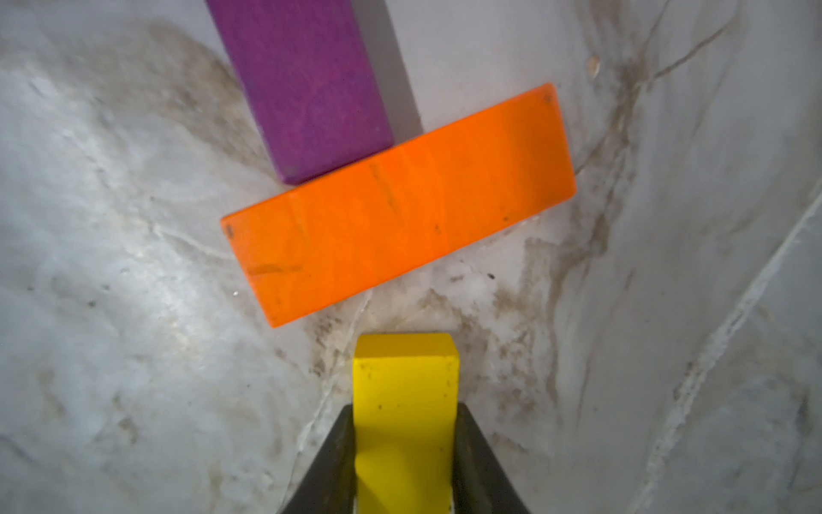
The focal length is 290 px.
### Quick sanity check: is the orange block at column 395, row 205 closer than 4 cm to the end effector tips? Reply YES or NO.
NO

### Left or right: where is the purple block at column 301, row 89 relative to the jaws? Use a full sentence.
For alignment with the purple block at column 301, row 89, the direction of travel is left.

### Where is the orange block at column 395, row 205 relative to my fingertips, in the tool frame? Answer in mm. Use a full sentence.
In the end effector's own frame, reaching the orange block at column 395, row 205 takes a move of 3 mm to the left, 66 mm up and 7 mm forward.

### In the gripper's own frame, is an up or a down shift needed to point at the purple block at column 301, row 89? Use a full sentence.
In the gripper's frame, pointing straight at the purple block at column 301, row 89 requires the gripper to move up.

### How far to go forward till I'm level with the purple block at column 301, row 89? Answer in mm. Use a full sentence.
To be level with the purple block at column 301, row 89, the gripper must still advance 10 mm.

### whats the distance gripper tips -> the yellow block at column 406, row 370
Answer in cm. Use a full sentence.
The yellow block at column 406, row 370 is located 2.6 cm from the end effector's fingertips.

